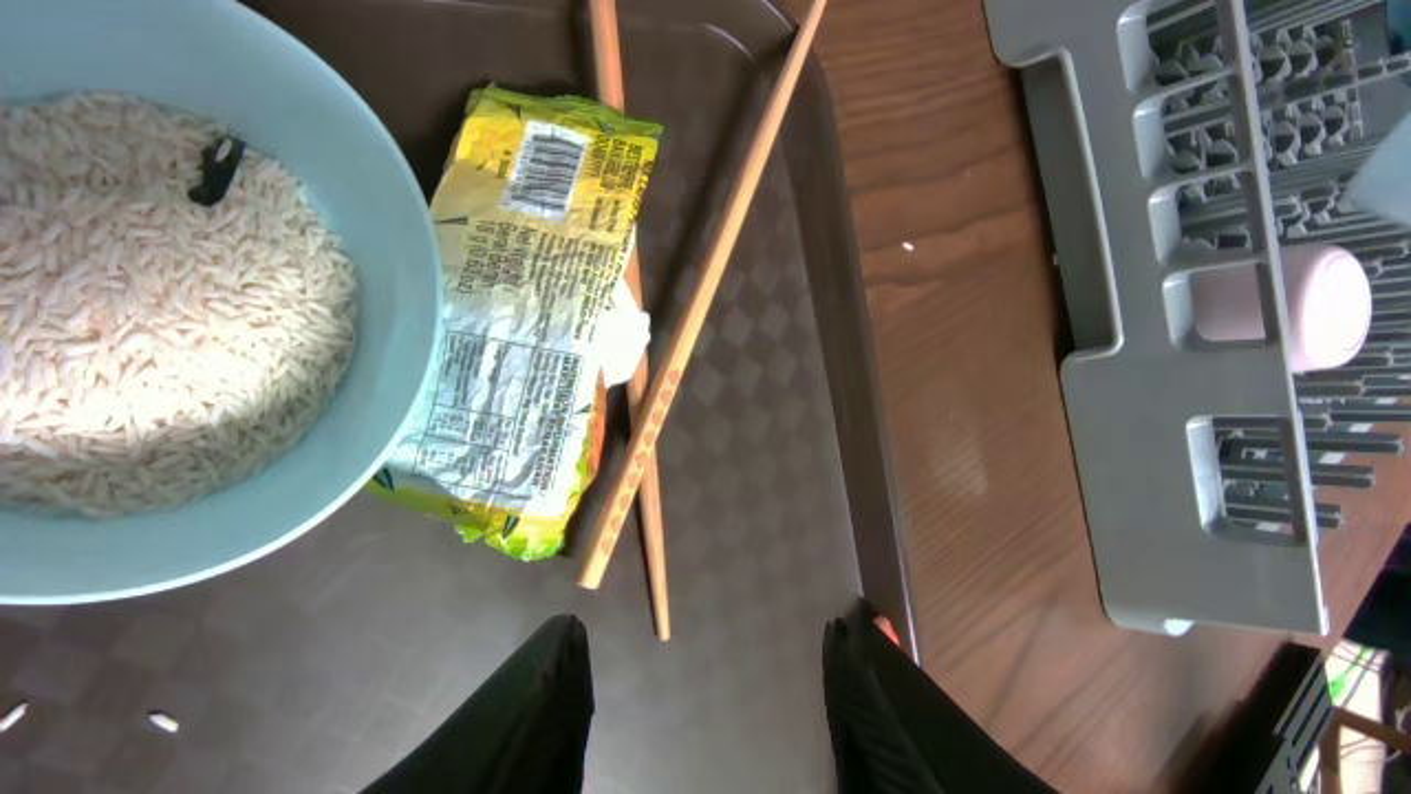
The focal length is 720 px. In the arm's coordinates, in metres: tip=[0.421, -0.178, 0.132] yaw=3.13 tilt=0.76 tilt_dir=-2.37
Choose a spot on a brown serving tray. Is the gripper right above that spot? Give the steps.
Brown serving tray: pixel (311, 658)
Going straight down, the gripper lands at: (499, 557)
Gap right in the image ≈ -0.033 m
Gap up in the image ≈ -0.032 m
Image right, in the arm's axes = (cos(yaw), sin(yaw)) = (cos(3.13), sin(3.13)) = (-1.000, 0.012)
Image up, in the arm's axes = (-sin(yaw), cos(yaw)) = (-0.012, -1.000)
Move = gap right * image right + gap up * image up = -0.033 * (-1.000, 0.012) + (-0.032) * (-0.012, -1.000) = (0.033, 0.032) m
New position = tip + move = (0.421, -0.178) + (0.033, 0.032) = (0.454, -0.146) m
Distance to move = sqrt(0.033^2 + 0.032^2) = 0.046 m
Lined up (within 0.02 m)? 0.046 >= 0.02, so no
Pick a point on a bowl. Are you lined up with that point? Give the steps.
Bowl: pixel (192, 54)
Going straight down, the gripper lands at: (499, 557)
Gap right in the image ≈ -0.063 m
Gap up in the image ≈ 0.110 m
Image right, in the arm's axes = (cos(yaw), sin(yaw)) = (cos(3.13), sin(3.13)) = (-1.000, 0.012)
Image up, in the arm's axes = (-sin(yaw), cos(yaw)) = (-0.012, -1.000)
Move = gap right * image right + gap up * image up = -0.063 * (-1.000, 0.012) + 0.110 * (-0.012, -1.000) = (0.062, -0.111) m
New position = tip + move = (0.421, -0.178) + (0.062, -0.111) = (0.483, -0.289) m
Distance to move = sqrt(0.062^2 + (-0.111)^2) = 0.127 m
Lined up (within 0.02 m)? 0.127 >= 0.02, so no
